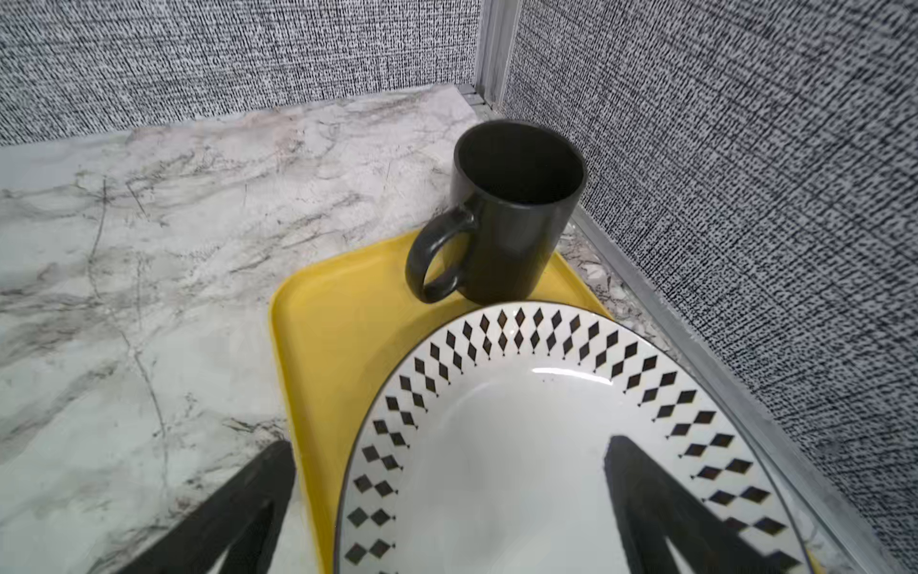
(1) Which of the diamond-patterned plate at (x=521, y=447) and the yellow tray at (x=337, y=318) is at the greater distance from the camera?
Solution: It would be the yellow tray.
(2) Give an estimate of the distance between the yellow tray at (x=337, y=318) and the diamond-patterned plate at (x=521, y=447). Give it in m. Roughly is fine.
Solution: About 0.15 m apart.
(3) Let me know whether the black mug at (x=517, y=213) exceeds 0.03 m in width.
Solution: Yes.
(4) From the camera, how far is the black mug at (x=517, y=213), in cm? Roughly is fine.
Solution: I'd say 18 cm.
